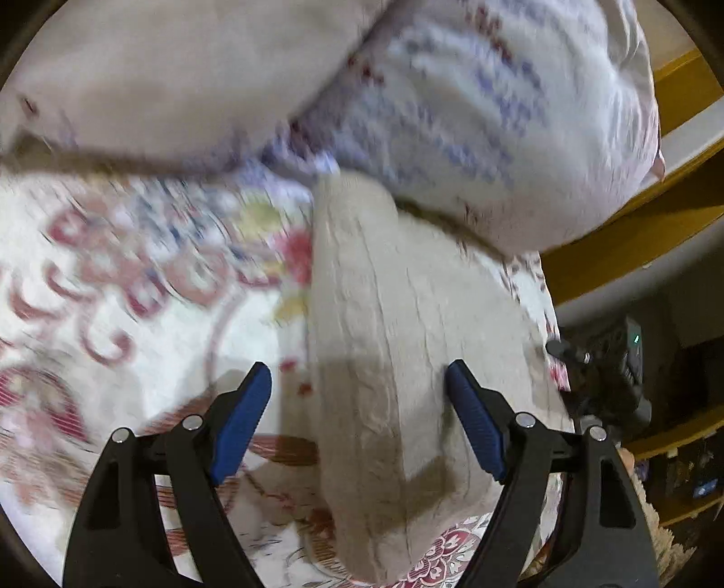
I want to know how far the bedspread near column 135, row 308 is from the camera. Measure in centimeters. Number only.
9.8
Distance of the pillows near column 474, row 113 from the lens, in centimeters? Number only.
15.1
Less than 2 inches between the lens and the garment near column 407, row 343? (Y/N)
N
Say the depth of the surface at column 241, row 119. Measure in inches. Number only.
4.8
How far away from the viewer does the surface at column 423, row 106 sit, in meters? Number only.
0.150
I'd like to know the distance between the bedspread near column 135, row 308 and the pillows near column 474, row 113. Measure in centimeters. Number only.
23.4
